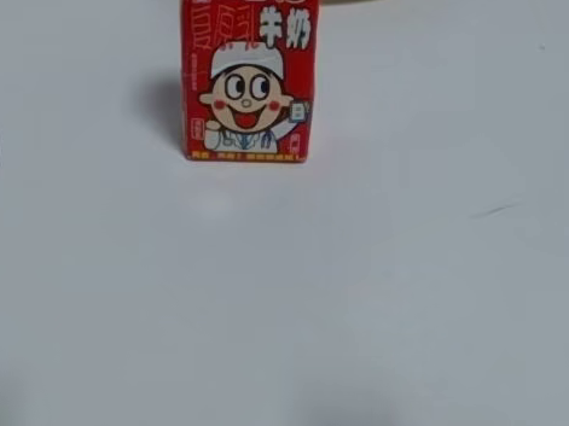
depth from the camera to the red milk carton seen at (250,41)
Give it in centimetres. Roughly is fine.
approx. 28 centimetres
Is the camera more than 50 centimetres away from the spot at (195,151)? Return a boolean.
false
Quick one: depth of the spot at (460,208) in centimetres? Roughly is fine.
approx. 31 centimetres
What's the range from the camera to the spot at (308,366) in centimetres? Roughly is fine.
approx. 24 centimetres
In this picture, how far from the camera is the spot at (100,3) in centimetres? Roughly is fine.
approx. 42 centimetres
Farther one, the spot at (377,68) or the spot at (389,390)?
the spot at (377,68)
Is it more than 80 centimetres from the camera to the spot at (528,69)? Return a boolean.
false
